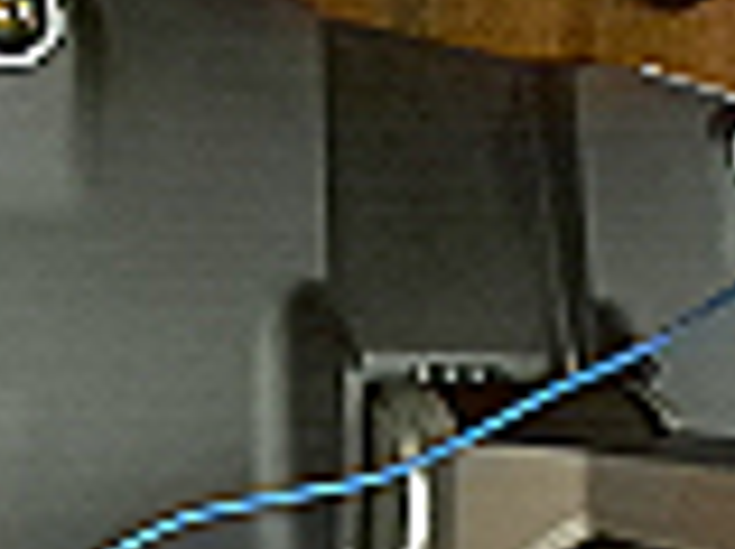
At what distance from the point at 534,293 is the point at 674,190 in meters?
0.138

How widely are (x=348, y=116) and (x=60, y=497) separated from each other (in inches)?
11.25

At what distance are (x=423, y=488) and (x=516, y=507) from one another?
0.183 feet

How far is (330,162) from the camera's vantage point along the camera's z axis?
53.5 cm

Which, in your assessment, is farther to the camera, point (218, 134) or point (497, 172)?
point (497, 172)

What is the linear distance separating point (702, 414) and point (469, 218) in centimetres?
21.8

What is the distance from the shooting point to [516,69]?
2.070 feet

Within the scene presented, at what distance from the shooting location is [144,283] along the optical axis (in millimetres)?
447

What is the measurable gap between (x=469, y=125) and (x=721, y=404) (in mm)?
271

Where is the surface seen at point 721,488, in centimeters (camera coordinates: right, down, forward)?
(10.9, 6.6, 25.0)

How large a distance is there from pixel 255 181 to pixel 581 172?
232mm

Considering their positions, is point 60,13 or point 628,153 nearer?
point 60,13

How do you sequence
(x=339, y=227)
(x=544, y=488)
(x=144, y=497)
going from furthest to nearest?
(x=339, y=227), (x=144, y=497), (x=544, y=488)

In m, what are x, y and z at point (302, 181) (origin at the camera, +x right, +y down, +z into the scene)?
(-0.036, -0.053, 0.488)

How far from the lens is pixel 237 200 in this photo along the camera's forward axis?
0.473 meters

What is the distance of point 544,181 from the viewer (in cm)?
59.9

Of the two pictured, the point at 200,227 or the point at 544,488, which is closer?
the point at 544,488

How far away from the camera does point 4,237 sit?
42.9cm

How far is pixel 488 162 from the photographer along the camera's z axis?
23.23 inches

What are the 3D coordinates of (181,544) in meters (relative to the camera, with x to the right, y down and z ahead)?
(-0.094, 0.137, 0.430)

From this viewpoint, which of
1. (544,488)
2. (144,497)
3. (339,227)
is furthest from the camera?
(339,227)

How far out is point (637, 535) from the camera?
0.946 ft

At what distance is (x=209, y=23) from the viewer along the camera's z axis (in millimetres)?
491
